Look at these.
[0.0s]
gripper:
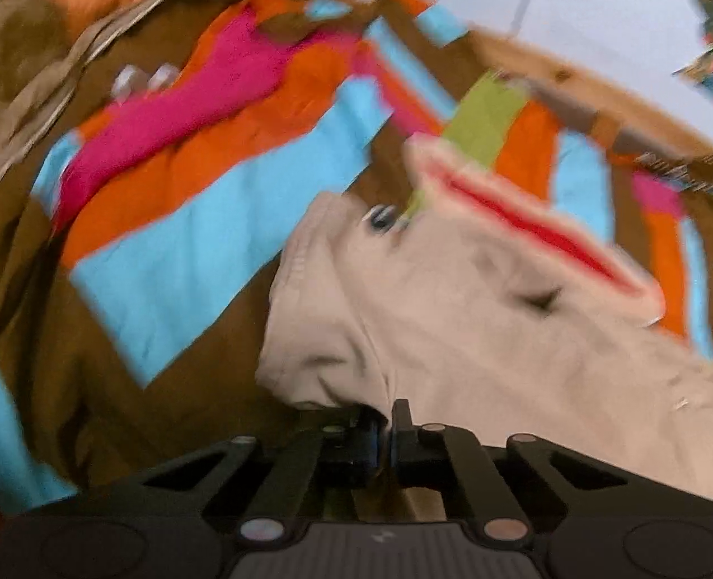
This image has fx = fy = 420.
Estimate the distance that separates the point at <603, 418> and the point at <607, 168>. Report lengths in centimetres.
Approximately 51.0 centimetres.
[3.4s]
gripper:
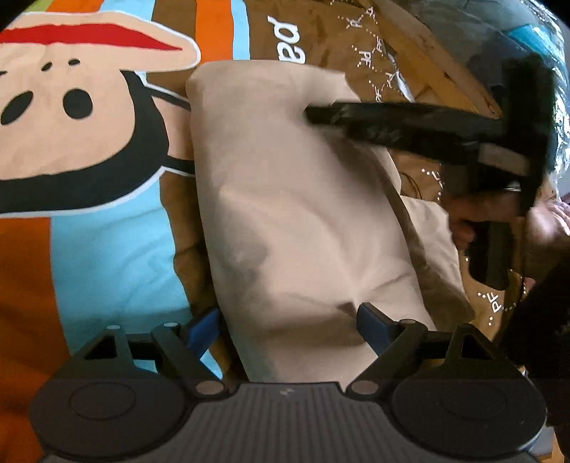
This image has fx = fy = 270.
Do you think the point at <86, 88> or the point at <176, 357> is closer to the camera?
The point at <176, 357>.
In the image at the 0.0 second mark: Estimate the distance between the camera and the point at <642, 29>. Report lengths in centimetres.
Approximately 50.7 centimetres.
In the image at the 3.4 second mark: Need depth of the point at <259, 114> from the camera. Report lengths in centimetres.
Approximately 17.0 centimetres.
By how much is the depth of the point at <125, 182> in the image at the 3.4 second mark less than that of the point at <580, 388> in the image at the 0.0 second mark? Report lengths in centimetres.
7.5 centimetres.
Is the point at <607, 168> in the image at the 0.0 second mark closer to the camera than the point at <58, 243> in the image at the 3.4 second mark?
No.
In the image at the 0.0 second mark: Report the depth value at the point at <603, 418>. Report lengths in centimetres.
Approximately 21.8 centimetres.
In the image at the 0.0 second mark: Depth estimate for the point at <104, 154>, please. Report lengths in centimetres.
Approximately 19.1 centimetres.
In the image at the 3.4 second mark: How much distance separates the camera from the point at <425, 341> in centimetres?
Approximately 8.4 centimetres.
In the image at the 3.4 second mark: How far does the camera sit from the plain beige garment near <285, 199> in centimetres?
Approximately 15.5 centimetres.
